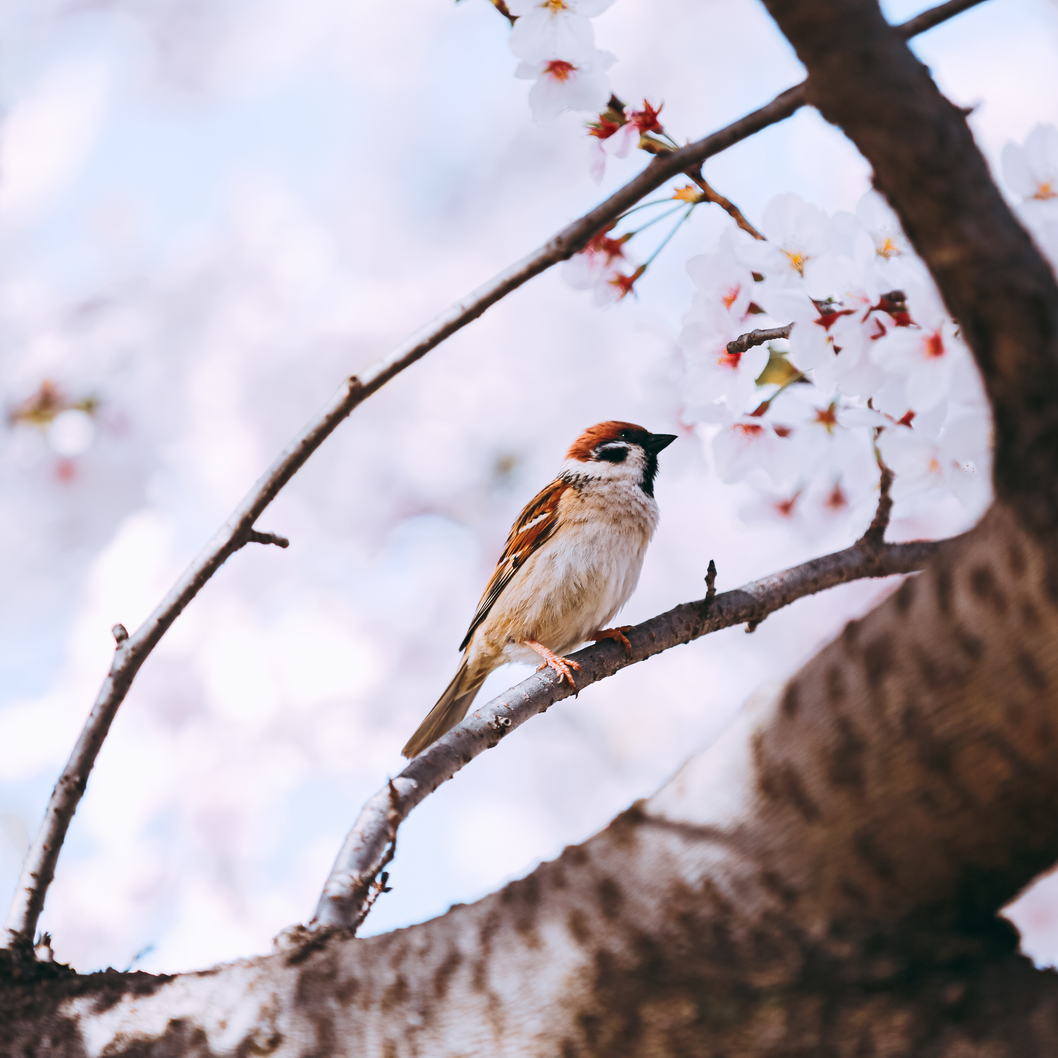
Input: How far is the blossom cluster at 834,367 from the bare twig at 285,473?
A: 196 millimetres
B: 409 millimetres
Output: A
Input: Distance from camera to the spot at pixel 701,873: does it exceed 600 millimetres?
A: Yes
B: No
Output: B
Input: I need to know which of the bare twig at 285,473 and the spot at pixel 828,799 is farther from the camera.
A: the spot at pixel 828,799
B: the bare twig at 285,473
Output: B
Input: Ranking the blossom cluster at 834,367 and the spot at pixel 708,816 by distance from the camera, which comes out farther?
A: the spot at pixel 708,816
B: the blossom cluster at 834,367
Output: B
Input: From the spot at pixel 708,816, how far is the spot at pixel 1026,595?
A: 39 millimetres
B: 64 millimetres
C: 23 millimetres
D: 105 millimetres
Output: D
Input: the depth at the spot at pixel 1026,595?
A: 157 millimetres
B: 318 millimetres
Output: B
